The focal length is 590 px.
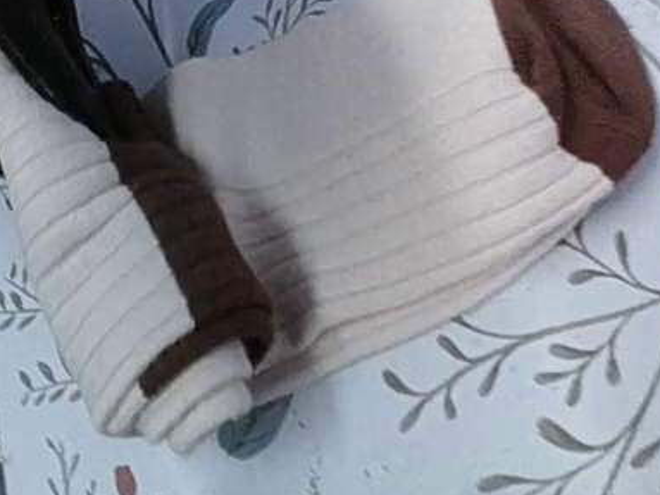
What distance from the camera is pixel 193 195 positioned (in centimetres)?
10.7

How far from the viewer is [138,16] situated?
6.60 inches

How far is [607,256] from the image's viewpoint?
11.2 centimetres

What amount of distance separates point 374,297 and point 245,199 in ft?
0.115

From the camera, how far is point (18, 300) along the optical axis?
0.141 metres

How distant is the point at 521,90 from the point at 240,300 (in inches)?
2.63

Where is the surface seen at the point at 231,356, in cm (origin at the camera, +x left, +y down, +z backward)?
(1.6, 1.7, -9.2)

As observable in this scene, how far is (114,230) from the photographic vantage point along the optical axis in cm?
9.9

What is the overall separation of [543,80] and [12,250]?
0.140m

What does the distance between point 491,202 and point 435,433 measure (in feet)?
0.148

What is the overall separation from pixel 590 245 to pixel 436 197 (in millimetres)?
34

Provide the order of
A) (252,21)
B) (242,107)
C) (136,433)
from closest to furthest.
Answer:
1. (136,433)
2. (242,107)
3. (252,21)

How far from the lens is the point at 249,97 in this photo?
0.133 metres

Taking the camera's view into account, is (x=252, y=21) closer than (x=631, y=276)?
No

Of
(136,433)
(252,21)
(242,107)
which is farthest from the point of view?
(252,21)

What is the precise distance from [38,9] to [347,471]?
0.111 metres

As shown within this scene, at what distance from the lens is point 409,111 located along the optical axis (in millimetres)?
118

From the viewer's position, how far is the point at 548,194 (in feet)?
0.353

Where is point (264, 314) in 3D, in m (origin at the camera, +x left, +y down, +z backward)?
(0.011, 0.011, -0.096)

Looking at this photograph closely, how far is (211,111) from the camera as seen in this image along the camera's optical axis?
0.132 meters

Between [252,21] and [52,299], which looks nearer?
[52,299]

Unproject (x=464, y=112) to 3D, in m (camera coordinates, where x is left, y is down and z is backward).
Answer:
(-0.027, -0.027, -0.113)

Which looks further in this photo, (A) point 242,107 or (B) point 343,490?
(A) point 242,107
